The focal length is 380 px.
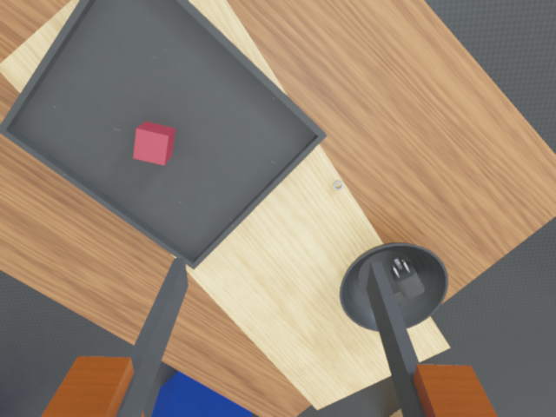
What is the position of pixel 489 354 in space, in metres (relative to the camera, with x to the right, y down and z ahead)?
(0.914, 0.632, 1.660)

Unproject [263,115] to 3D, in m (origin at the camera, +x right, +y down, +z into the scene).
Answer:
(-0.014, -0.094, 0.386)

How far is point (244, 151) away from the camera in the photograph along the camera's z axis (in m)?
0.401

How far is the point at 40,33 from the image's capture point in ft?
1.158

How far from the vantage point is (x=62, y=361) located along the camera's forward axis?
162.5cm

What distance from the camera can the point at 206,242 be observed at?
0.446m

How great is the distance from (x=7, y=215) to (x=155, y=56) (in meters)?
0.252

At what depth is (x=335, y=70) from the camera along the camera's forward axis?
0.372 metres

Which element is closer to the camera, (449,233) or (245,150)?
(245,150)

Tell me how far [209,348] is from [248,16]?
408mm

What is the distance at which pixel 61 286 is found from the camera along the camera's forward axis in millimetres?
472

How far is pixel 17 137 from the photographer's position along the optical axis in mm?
380

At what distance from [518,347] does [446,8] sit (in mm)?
1400

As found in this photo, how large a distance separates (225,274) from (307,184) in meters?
0.151

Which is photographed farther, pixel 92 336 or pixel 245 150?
pixel 92 336

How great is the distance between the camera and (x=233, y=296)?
1.586ft

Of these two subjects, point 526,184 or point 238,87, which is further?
point 526,184

